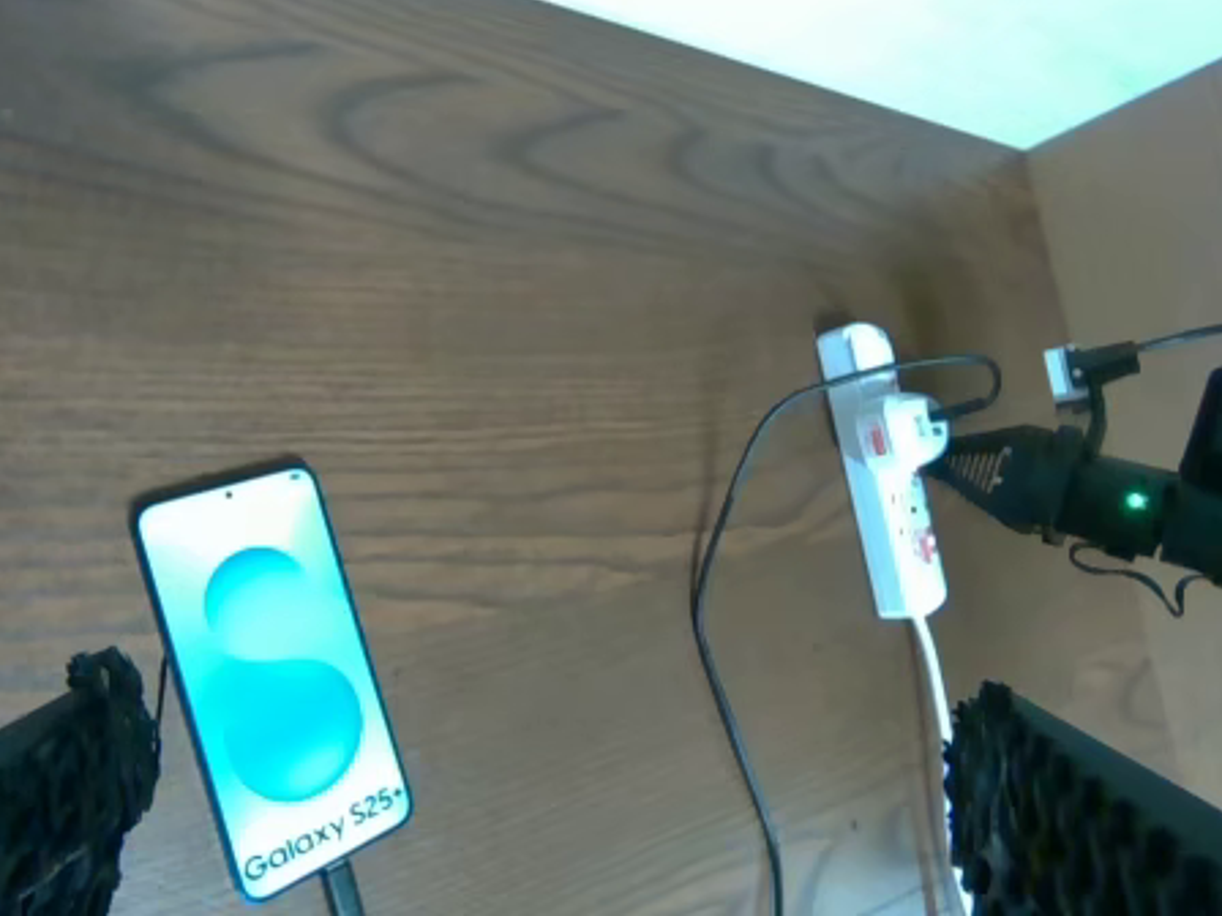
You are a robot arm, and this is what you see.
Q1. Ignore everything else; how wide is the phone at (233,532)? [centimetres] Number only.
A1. 7.3

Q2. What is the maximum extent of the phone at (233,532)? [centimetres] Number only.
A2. 15.8

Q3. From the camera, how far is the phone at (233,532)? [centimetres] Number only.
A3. 35.2

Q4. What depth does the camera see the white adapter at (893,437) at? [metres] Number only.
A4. 0.574

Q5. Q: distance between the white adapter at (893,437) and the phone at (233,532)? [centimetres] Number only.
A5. 41.3

